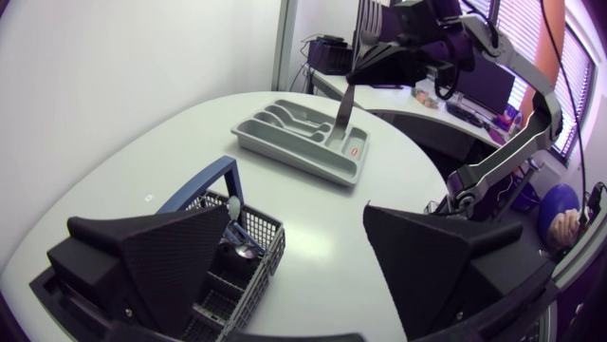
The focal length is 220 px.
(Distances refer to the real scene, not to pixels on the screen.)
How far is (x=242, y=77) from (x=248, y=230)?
93.4cm

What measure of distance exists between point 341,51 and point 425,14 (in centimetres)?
120.7

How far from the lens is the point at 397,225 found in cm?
7.2

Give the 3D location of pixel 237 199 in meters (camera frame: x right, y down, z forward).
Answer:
(-0.076, 0.059, 0.275)

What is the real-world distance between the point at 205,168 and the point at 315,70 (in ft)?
4.370

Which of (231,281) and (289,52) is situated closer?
(231,281)

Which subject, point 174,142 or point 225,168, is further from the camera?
point 174,142

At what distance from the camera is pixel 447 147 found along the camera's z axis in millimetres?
2017

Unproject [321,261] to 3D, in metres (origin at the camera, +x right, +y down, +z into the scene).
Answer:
(0.050, 0.195, 0.357)

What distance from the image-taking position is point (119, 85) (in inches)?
18.55

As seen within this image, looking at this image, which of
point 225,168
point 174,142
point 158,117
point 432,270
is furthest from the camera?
point 158,117

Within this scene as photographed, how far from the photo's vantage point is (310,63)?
1404 mm

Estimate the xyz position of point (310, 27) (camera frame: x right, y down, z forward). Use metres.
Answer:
(0.138, -1.103, 1.624)

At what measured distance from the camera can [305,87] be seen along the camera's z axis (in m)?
1.589

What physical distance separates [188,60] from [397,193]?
33.51 inches

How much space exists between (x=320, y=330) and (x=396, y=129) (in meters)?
0.792

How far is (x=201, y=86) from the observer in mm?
825

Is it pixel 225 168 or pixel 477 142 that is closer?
pixel 225 168

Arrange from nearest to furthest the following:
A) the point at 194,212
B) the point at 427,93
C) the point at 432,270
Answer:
the point at 432,270 < the point at 194,212 < the point at 427,93

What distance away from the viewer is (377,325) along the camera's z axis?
255 millimetres

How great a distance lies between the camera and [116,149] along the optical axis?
52.4cm

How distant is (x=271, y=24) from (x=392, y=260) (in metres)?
1.339

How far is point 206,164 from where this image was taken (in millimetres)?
530
